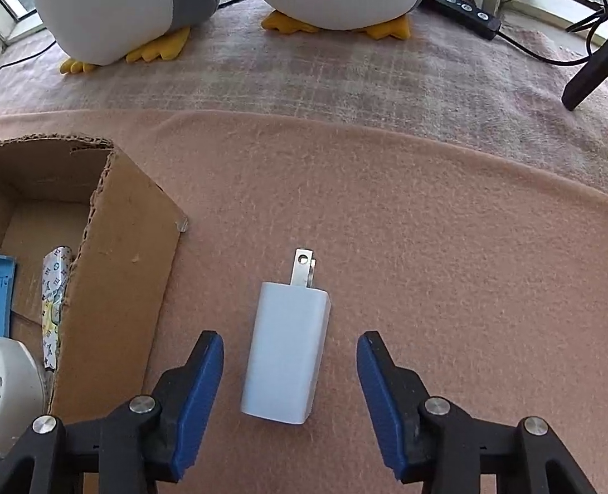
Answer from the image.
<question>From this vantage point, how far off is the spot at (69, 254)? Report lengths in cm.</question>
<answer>Approximately 15.8 centimeters</answer>
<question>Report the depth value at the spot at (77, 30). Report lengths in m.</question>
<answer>Approximately 0.195 meters</answer>
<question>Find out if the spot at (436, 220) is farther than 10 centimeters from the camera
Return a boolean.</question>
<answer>True</answer>
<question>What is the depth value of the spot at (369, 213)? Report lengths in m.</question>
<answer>Approximately 0.158 meters</answer>
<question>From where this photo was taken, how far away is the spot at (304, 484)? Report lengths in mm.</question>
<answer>Approximately 121 millimeters</answer>
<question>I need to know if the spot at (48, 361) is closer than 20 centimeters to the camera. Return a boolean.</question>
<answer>True</answer>
